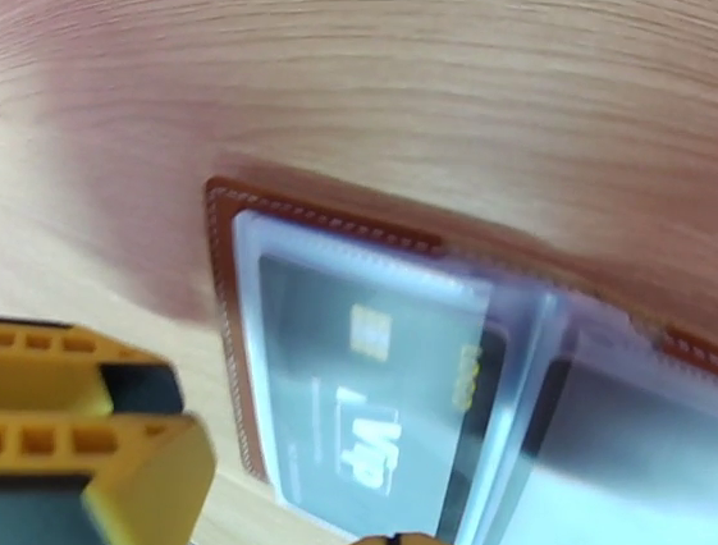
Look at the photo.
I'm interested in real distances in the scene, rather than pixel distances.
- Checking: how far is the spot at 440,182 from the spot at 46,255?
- ~180 millimeters.
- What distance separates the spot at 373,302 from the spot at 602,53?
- ~63 millimeters.
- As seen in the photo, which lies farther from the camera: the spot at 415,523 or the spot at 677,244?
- The spot at 415,523.
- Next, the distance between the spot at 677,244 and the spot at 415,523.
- ~94 millimeters.
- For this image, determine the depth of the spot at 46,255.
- ~199 millimeters.
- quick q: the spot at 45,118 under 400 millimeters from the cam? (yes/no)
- Yes.
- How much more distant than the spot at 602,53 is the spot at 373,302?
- ~35 millimeters.
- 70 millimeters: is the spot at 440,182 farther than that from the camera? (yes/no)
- Yes.
